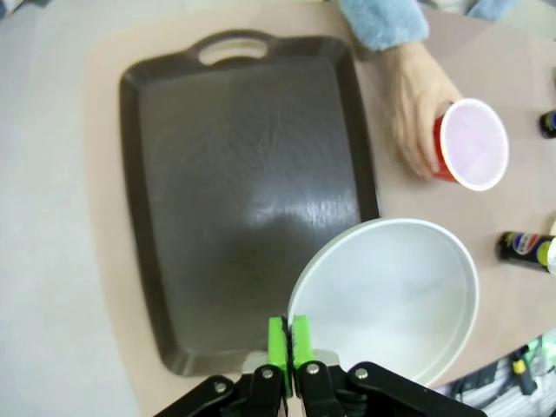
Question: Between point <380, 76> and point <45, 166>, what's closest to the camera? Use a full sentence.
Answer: Comparing how far point <380, 76> and point <45, 166> are from the camera, the nearer is point <380, 76>.

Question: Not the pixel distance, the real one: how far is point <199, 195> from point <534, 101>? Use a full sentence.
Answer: The distance separating point <199, 195> and point <534, 101> is roughly 60.2 cm.

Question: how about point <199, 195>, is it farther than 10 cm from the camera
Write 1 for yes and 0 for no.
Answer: 1

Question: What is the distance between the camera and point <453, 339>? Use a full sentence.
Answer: Along the camera's viewing axis, point <453, 339> is 15.3 cm out.

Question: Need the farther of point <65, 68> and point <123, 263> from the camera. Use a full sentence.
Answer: Depth comparison of point <65, 68> and point <123, 263>: the farther is point <65, 68>.

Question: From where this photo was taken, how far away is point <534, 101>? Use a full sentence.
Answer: The range from the camera to point <534, 101> is 41.6 cm.

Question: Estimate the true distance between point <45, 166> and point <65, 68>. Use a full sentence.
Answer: Measured in 3D, the distance from point <45, 166> to point <65, 68> is 35.2 cm.

